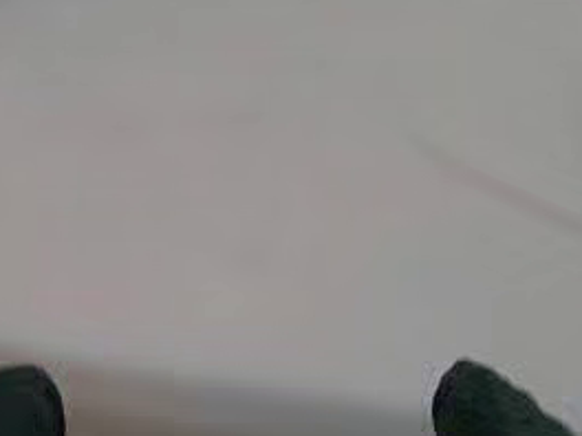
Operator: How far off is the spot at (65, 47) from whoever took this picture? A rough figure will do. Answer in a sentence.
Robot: It's 89 cm away.
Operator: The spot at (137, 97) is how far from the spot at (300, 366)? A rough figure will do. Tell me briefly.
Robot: 35 cm
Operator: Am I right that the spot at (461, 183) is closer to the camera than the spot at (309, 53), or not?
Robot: Yes
